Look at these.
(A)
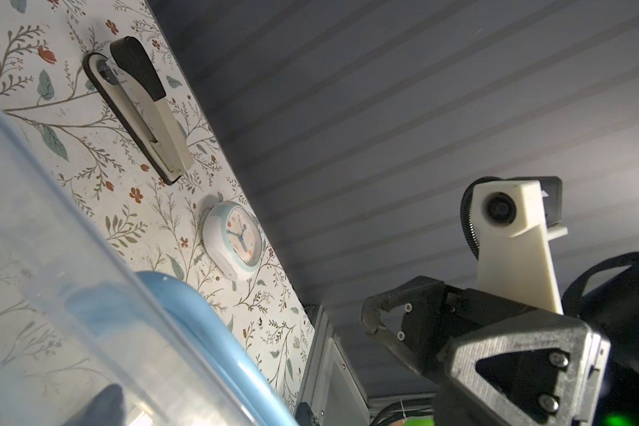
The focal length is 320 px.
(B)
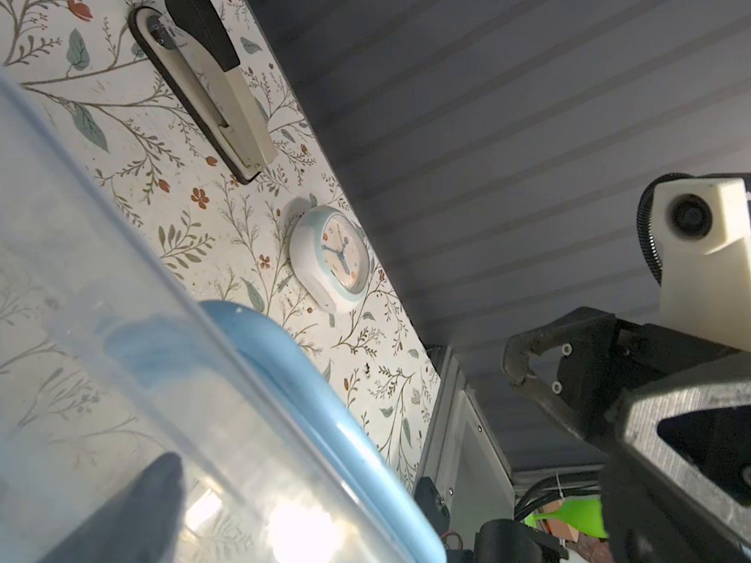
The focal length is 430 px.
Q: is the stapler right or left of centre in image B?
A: Left.
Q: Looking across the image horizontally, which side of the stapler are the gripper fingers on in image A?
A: Right.
